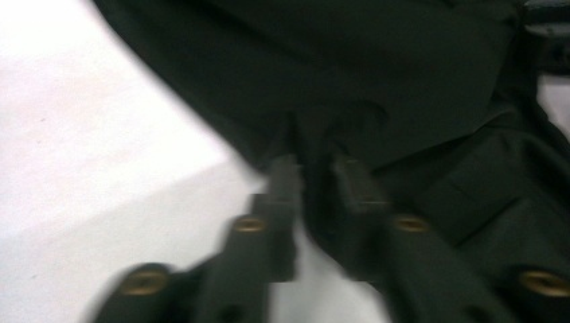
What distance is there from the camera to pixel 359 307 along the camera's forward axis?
0.356 feet

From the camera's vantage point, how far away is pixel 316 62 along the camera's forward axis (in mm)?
131

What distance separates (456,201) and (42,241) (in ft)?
0.545

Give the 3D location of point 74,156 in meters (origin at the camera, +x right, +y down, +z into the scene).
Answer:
(-0.070, -0.002, 0.096)

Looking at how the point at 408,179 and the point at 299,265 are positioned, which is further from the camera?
the point at 408,179

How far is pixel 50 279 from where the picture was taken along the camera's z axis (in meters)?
0.082

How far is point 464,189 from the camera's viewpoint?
0.151 metres

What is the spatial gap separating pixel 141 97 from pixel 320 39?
83 mm

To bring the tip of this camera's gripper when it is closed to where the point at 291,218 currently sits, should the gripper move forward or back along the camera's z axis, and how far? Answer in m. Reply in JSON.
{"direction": "back", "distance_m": 0.040}

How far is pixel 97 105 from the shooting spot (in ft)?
0.343

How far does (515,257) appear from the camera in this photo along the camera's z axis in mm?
140

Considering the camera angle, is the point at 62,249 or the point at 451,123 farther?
the point at 451,123

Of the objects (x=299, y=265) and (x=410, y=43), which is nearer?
(x=299, y=265)

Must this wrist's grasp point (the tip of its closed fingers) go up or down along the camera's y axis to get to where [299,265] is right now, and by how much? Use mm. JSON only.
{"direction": "down", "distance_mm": 31}

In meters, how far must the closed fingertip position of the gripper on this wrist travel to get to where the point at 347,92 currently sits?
0.049

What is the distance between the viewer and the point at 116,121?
0.105 meters

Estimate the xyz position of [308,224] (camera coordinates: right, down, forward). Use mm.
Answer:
(8, 20, 94)

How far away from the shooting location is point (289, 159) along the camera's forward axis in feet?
0.320

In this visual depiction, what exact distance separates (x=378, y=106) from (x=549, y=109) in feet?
0.511

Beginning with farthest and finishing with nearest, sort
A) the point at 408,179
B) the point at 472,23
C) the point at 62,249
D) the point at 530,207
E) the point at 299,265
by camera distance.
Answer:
the point at 472,23
the point at 530,207
the point at 408,179
the point at 299,265
the point at 62,249

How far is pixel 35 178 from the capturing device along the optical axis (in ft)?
0.295

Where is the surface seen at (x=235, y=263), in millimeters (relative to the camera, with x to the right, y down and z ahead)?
(-10, 21, 59)

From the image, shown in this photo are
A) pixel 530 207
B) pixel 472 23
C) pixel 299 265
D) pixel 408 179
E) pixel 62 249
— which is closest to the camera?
pixel 62 249

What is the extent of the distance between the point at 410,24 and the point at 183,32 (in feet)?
0.464

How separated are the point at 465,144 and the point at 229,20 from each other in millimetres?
144

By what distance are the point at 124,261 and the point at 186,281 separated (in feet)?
0.145

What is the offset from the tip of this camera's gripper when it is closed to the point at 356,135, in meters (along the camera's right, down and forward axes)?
(0.021, -0.019, 0.012)
